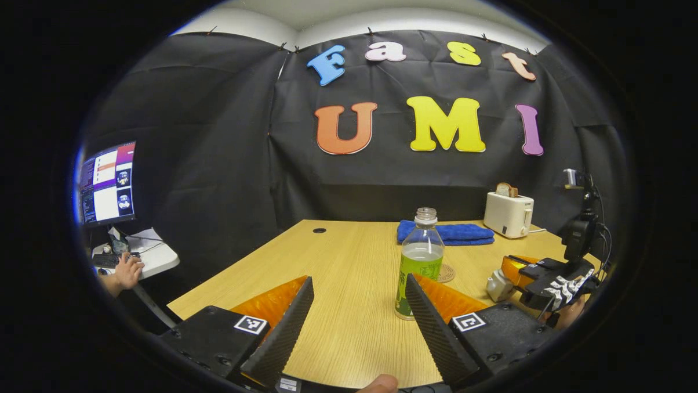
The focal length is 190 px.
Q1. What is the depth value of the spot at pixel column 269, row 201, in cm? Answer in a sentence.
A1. The estimated depth of the spot at pixel column 269, row 201 from the camera is 84 centimeters.

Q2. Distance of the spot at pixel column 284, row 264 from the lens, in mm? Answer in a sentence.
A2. The spot at pixel column 284, row 264 sits 417 millimeters from the camera.

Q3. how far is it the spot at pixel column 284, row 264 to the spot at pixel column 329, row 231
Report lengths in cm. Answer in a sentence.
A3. The straight-line distance between the spot at pixel column 284, row 264 and the spot at pixel column 329, row 231 is 27 centimeters.

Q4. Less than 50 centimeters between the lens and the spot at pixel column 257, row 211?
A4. No

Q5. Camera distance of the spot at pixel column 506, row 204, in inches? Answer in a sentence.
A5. Relative to the camera, the spot at pixel column 506, row 204 sits at a depth of 19 inches.

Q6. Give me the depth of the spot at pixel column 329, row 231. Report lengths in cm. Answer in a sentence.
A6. In this image, the depth of the spot at pixel column 329, row 231 is roughly 67 centimeters.

